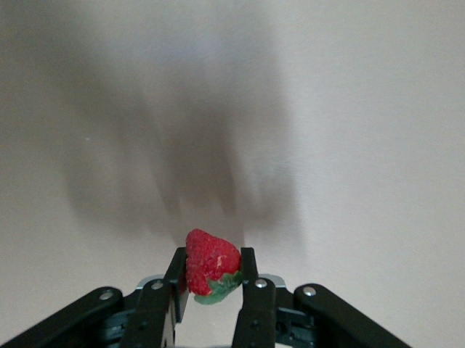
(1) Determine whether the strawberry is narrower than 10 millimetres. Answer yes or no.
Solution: no
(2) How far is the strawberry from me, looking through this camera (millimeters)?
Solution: 127
